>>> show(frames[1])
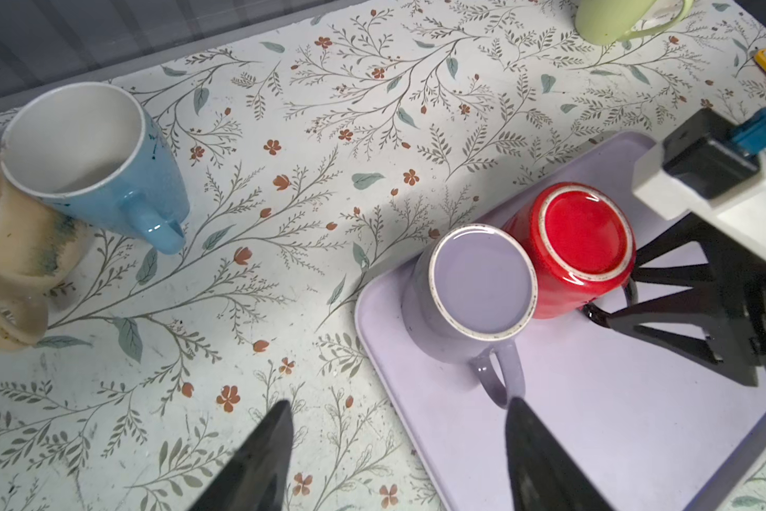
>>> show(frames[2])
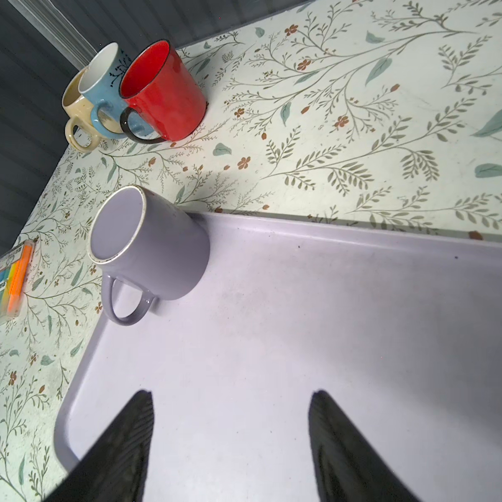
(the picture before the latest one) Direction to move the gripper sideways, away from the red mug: left.
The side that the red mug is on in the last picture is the left.
